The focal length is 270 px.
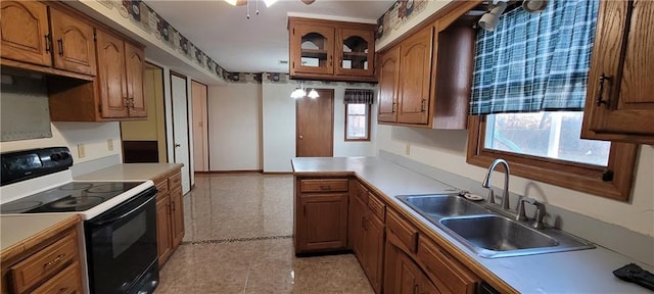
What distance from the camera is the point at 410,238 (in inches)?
57.3

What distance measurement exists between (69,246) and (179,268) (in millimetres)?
1260

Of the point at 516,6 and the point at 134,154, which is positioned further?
the point at 134,154

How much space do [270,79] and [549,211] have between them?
5449 mm

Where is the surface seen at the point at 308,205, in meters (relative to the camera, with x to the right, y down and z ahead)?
(-0.18, 0.55, 2.55)

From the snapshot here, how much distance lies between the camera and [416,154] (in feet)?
8.30

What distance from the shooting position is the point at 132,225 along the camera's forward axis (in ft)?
5.98

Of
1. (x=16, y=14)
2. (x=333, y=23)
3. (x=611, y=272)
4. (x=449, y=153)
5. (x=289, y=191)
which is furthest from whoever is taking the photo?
(x=289, y=191)

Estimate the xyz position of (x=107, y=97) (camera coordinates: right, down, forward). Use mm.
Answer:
(-1640, -371, 2041)

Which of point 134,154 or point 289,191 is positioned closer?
point 134,154

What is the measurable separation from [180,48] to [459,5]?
2.92 metres

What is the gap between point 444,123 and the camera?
1.85 m

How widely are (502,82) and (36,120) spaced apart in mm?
2946

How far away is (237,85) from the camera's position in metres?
6.01

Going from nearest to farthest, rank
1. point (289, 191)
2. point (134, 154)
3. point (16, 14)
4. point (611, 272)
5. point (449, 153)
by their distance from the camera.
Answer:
point (611, 272)
point (16, 14)
point (449, 153)
point (134, 154)
point (289, 191)

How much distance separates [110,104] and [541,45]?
2795 mm

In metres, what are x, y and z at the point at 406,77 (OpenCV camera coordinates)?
(0.62, -0.55, 2.14)

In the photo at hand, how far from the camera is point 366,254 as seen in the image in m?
2.24

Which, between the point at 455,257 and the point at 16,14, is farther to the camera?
the point at 16,14

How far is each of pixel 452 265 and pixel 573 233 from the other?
23.3 inches

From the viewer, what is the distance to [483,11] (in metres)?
1.63

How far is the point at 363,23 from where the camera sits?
2.71m

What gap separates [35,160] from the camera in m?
1.69
